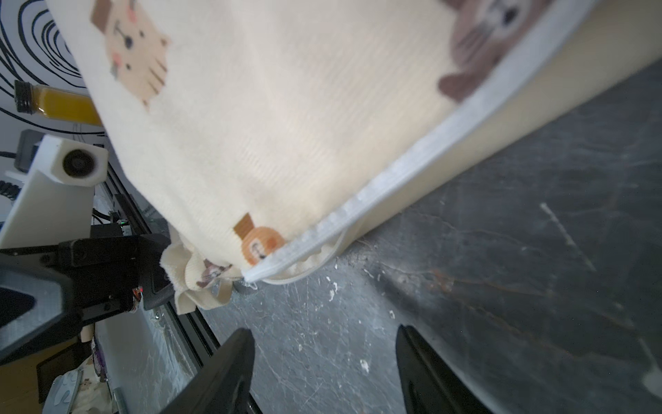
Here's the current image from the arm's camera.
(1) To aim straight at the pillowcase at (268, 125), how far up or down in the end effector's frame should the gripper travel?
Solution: 7.6 cm up.
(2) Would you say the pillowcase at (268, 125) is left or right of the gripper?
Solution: Left.
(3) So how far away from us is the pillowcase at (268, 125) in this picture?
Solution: 7.9 cm.
